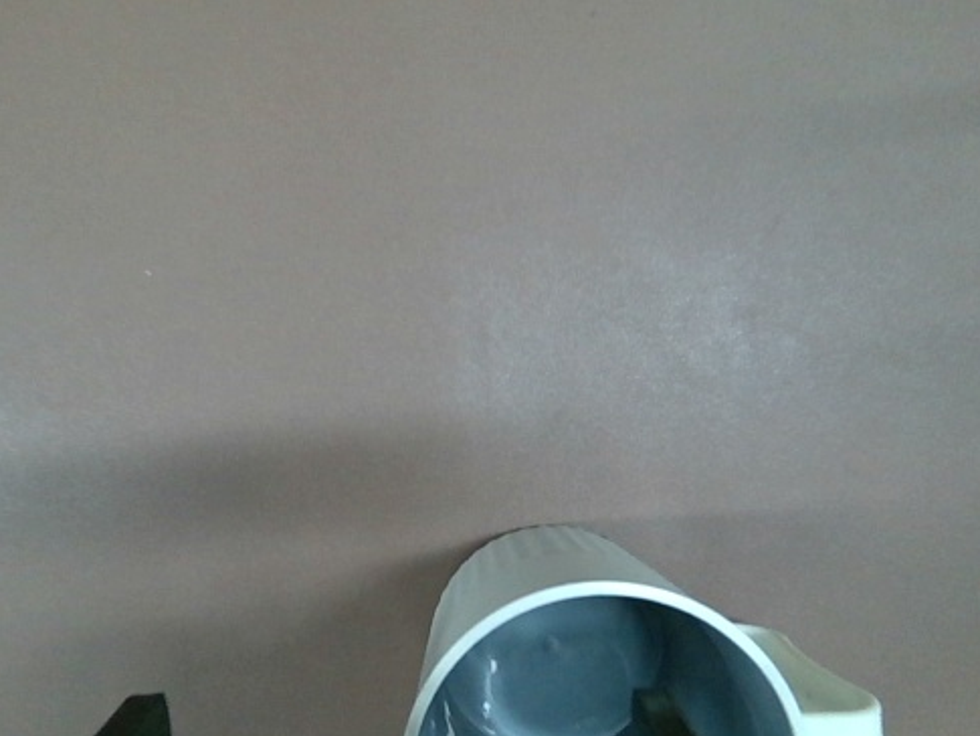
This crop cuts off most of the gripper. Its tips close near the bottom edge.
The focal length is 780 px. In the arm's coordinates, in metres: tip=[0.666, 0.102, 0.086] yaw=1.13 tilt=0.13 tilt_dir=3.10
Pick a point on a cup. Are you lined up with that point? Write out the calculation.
Cup: pixel (554, 621)
Going straight down, the gripper lands at: (402, 706)
Offset right in the image ≈ 0.038 m
Offset up in the image ≈ -0.002 m
Image right, in the arm's axes = (cos(yaw), sin(yaw)) = (cos(1.13), sin(1.13)) = (0.427, 0.904)
Image up, in the arm's axes = (-sin(yaw), cos(yaw)) = (-0.904, 0.427)
Move = offset right × image right + offset up × image up = 0.038 × (0.427, 0.904) + (-0.002) × (-0.904, 0.427) = (0.018, 0.033) m
Target = tip + move = (0.666, 0.102) + (0.018, 0.033) = (0.684, 0.135) m
Distance to move = √(0.018² + 0.033²) = 0.038 m
Lined up (within 0.02 m)? 0.038 ≥ 0.02, so no
